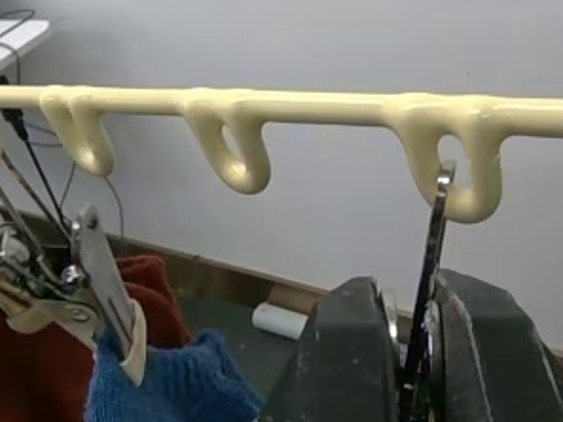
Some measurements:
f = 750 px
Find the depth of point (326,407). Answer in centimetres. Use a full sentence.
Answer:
In camera coordinates, point (326,407) has a depth of 7.0 cm.
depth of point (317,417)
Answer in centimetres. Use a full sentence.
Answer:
From the viewpoint of this photo, point (317,417) is 6.9 cm away.
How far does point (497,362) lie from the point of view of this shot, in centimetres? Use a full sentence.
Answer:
Looking through the camera, point (497,362) is about 7.4 cm away.
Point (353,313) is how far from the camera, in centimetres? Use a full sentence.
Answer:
Point (353,313) has a depth from the camera of 8.4 cm.
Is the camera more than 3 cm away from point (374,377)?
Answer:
Yes
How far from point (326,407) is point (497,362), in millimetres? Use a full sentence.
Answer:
The segment joining point (497,362) and point (326,407) has a length of 19 mm.
